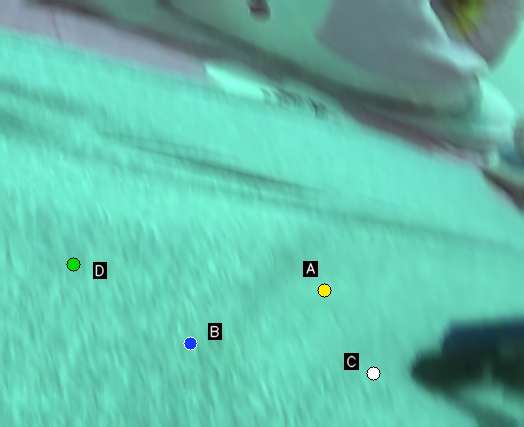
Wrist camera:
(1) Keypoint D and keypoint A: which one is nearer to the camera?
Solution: Keypoint D.
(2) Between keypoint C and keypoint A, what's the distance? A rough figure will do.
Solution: 5 cm.
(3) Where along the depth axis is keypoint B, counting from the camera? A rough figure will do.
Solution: 19 cm.
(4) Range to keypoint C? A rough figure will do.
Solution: 22 cm.
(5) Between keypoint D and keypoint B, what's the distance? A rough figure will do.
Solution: 5 cm.
